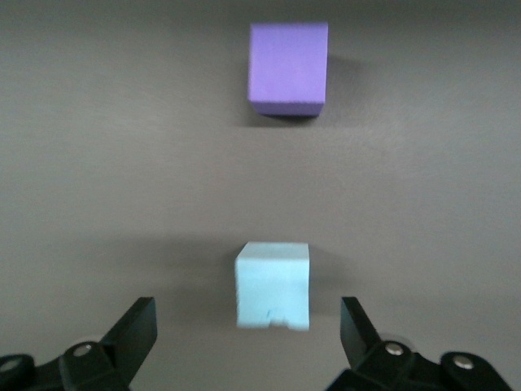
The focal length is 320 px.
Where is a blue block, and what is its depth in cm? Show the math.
Location: (273, 285)
Edge pixels: (235, 286), (308, 286)
Size in the image = 308 − 235 = 73 px
Physical size ≈ 5.8 cm
Distance = focal length × physical size ÷ size in the image = 320 × 5.8 ÷ 73 = 25.4 cm
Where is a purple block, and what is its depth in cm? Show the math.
Location: (288, 68)
Edge pixels: (286, 116), (289, 23)
Size in the image = √((289 − 286)² + (116 − 23)²) = 93 px
Physical size ≈ 7.6 cm
Distance = focal length × physical size ÷ size in the image = 320 × 7.6 ÷ 93 = 26.2 cm
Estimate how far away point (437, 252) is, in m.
0.299
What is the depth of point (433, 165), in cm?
29.4
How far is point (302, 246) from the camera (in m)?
0.303
